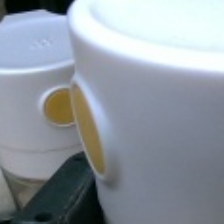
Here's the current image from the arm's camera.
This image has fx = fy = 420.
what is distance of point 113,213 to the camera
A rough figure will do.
6 cm
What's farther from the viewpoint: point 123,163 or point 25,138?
Point 25,138
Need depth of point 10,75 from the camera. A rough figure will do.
15 cm
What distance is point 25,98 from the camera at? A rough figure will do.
16 cm
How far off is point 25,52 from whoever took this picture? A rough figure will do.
17 cm
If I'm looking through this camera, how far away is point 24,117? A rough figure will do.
16 cm
